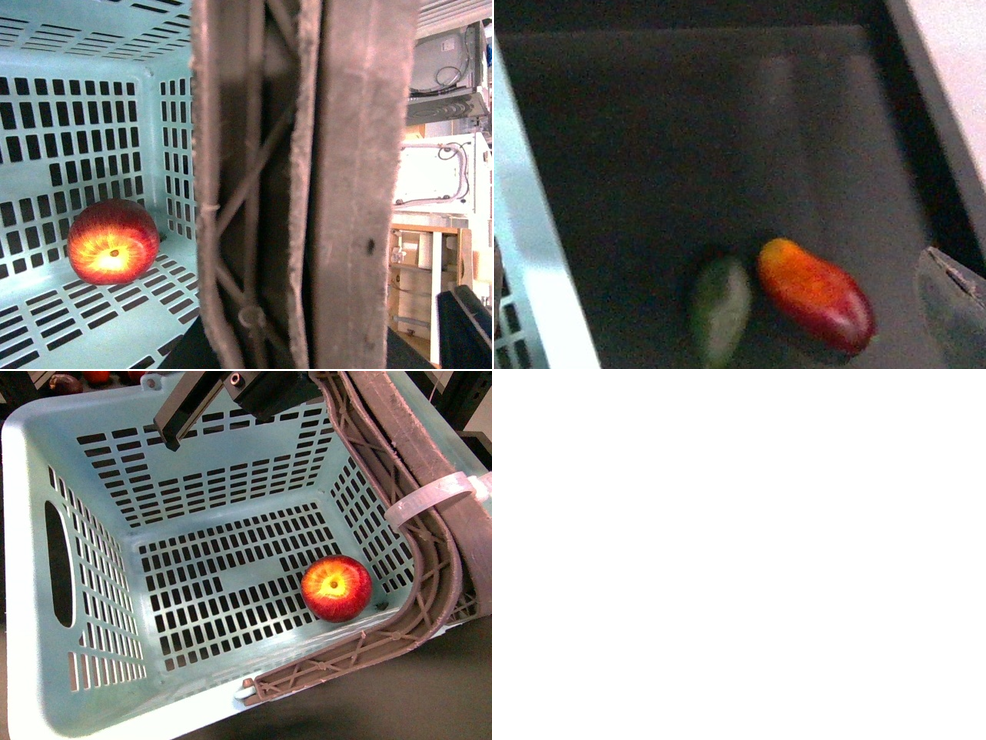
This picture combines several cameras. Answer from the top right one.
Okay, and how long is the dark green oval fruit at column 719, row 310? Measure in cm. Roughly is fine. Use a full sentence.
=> The overall length of the dark green oval fruit at column 719, row 310 works out to 10 cm.
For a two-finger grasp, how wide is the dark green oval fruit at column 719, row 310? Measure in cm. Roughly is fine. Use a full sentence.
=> Measured across, the dark green oval fruit at column 719, row 310 comes to 6 cm.
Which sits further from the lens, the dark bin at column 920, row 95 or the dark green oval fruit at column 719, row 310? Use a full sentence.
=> Of the dark green oval fruit at column 719, row 310 and the dark bin at column 920, row 95, the one with the larger depth is the dark bin.
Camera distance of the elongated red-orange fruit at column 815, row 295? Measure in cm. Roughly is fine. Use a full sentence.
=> In this image, the depth of the elongated red-orange fruit at column 815, row 295 is roughly 45 cm.
